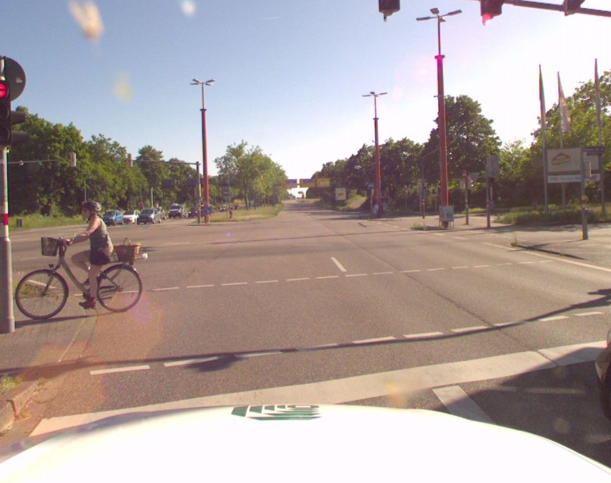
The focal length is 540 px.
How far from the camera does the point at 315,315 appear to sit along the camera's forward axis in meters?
7.70

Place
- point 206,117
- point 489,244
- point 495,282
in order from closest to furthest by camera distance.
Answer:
point 495,282, point 489,244, point 206,117

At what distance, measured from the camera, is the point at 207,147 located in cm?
4734

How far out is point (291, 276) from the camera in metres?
11.7

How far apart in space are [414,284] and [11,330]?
22.6 ft

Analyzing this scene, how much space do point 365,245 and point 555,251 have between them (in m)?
6.07

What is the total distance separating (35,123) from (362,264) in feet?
199

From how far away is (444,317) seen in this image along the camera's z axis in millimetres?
7470

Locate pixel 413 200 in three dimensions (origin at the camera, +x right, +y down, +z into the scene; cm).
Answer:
(1520, -597, 7727)

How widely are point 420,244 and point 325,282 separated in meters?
9.77

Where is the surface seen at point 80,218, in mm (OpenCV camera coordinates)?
(-32328, -3314, 74650)

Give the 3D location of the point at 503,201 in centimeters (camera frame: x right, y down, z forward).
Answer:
(2401, -495, 6705)

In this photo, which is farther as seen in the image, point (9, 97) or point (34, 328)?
point (34, 328)

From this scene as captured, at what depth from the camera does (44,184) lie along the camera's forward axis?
2637 inches

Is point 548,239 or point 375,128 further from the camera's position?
point 375,128

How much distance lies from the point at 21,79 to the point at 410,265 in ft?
31.8

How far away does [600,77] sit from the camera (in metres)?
34.3

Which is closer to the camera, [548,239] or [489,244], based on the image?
[489,244]

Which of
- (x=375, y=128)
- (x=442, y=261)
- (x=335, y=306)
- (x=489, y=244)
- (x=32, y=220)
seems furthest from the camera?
(x=32, y=220)

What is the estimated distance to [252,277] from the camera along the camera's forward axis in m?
11.6

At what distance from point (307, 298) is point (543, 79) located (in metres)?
32.3

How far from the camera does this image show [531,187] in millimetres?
67624

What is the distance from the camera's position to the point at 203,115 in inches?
1852
